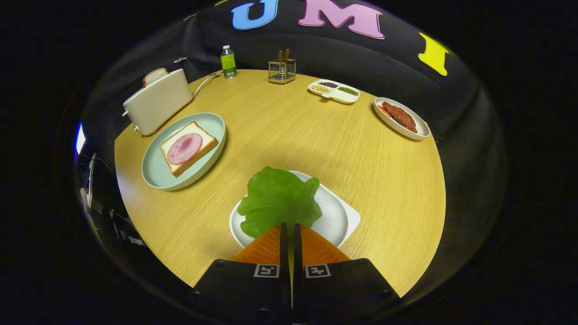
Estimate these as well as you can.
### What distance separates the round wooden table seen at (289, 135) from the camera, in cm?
I'd estimate 29.6 centimeters.

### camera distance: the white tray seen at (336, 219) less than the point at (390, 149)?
Yes.

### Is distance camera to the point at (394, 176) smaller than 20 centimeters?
No.

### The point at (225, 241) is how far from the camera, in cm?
It's roughly 17.6 centimeters from the lens.

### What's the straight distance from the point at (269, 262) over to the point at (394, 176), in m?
Roughly 0.276 meters.

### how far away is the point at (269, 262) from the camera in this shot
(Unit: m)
0.082 meters.

